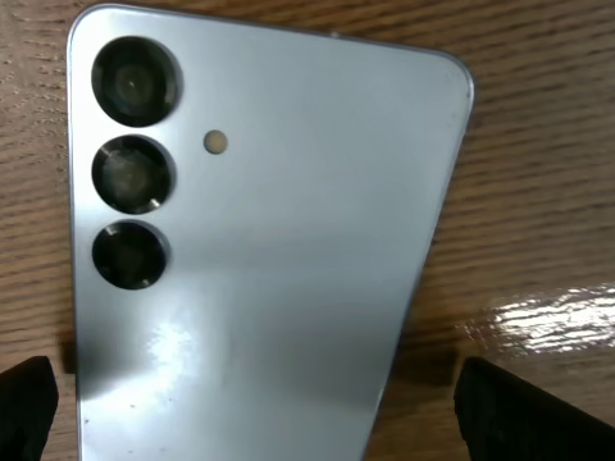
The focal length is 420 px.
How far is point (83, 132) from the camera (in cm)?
7.8
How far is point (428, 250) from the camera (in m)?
0.088
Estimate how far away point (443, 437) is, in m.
0.107
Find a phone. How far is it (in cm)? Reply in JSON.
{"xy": [267, 136], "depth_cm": 7.8}
